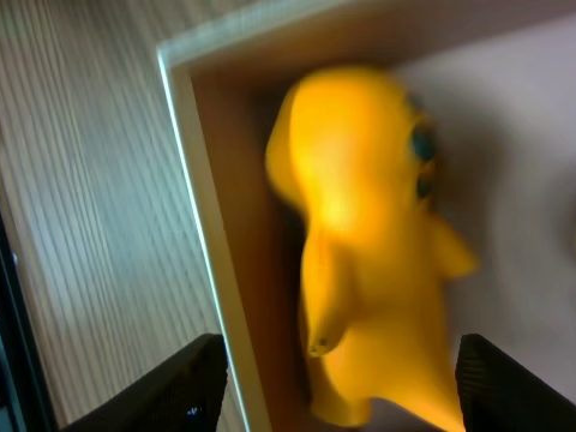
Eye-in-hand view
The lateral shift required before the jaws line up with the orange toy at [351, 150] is 0.005 meters right.
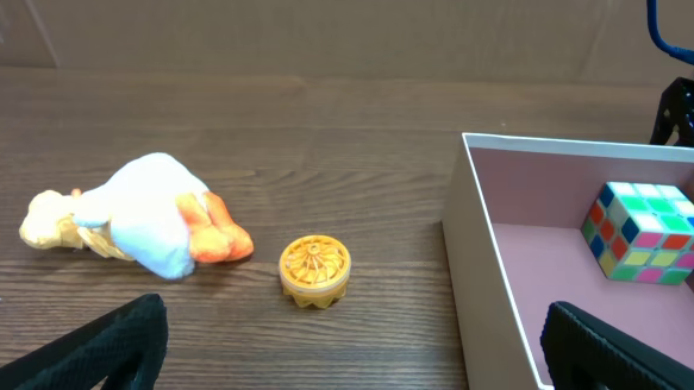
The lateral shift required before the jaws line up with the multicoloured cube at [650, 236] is 0.209 meters right.
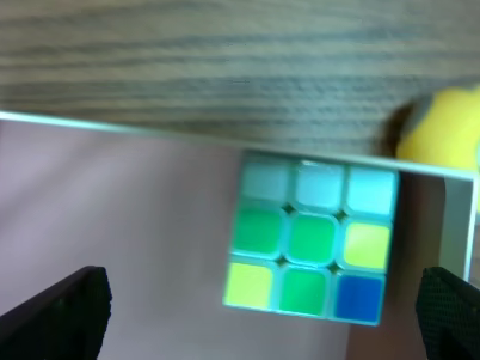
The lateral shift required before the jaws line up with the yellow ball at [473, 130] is 0.079 meters right.
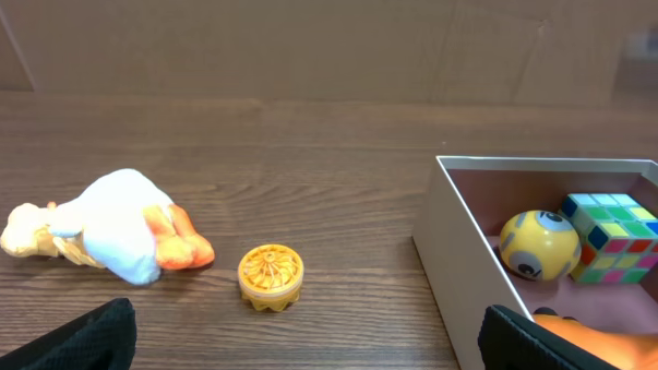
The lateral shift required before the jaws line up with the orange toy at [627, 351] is 0.159 meters right.
